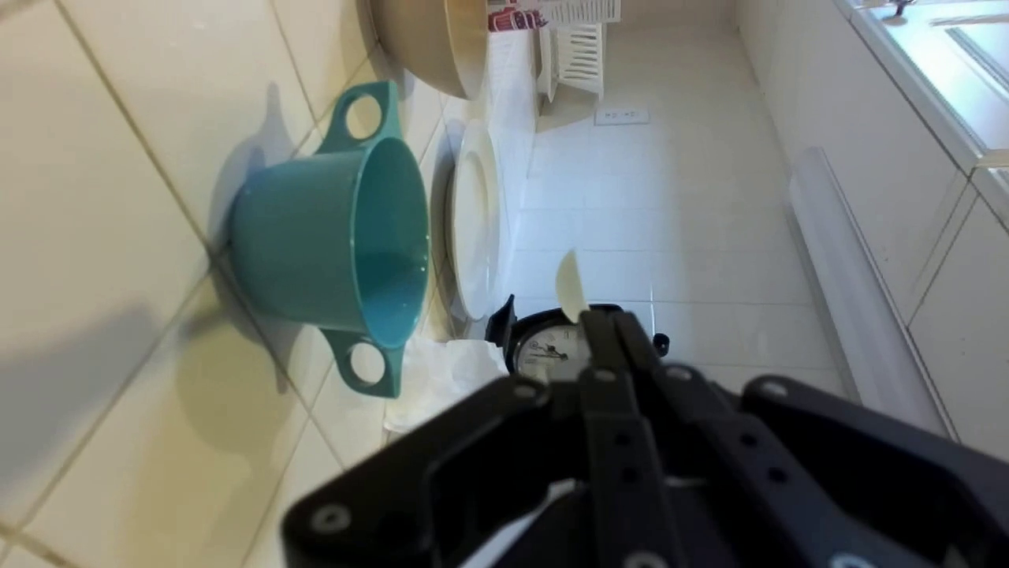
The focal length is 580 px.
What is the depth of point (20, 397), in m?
0.16
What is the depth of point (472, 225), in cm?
63.6
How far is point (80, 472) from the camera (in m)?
0.17
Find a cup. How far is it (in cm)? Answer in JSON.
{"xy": [308, 245], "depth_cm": 22.4}
